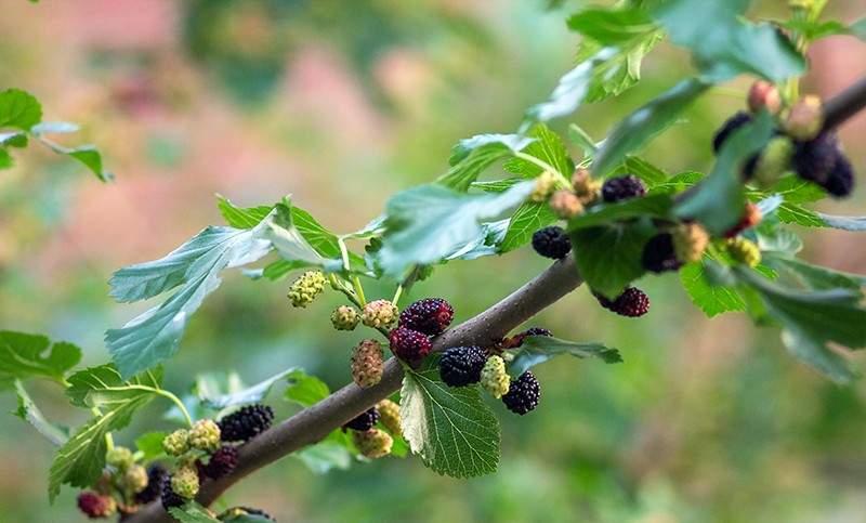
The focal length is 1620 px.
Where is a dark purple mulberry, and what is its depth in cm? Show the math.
Location: (428, 316)
Opposite edges: (399, 318), (453, 313)
Span in pixels = √((453 - 399)² + (318 - 313)²) = 54 px
True span ≈ 1.9 cm
Depth = focal length × true span / span in pixels = 1620 × 1.9 / 54 = 57.0 cm
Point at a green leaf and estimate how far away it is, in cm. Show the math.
Location: (185, 301)
Opposite edges: (112, 355), (270, 221)
Span in pixels = √((270 - 112)² + (355 - 221)²) = 207 px
True span ≈ 7.1 cm
Depth = focal length × true span / span in pixels = 1620 × 7.1 / 207 = 55.6 cm
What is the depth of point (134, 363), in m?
0.538
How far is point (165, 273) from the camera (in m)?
0.573
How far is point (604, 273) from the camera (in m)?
0.503
